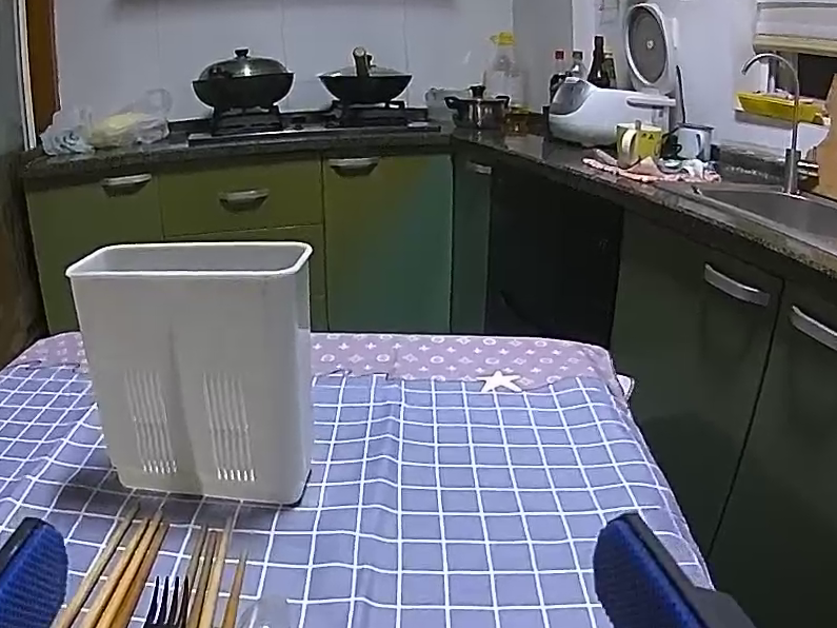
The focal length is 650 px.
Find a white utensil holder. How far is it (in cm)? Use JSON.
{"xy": [202, 369], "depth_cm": 37.7}
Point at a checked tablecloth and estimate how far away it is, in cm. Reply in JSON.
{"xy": [486, 601], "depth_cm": 32.5}
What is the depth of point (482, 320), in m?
1.808
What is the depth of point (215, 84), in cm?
186.0
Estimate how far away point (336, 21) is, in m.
2.152
